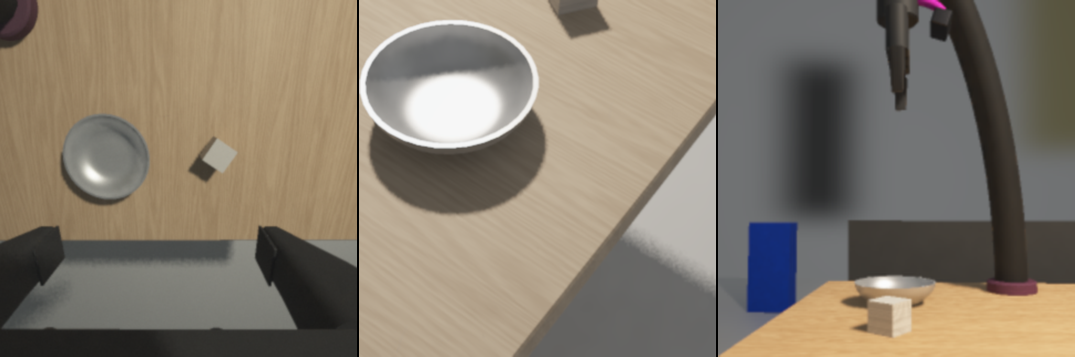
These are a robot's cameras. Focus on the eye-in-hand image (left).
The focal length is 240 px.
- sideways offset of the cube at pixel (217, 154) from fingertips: 6.3 centimeters right
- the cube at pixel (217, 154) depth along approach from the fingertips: 26.4 centimeters
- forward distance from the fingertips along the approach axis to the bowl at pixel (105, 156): 29.1 centimeters
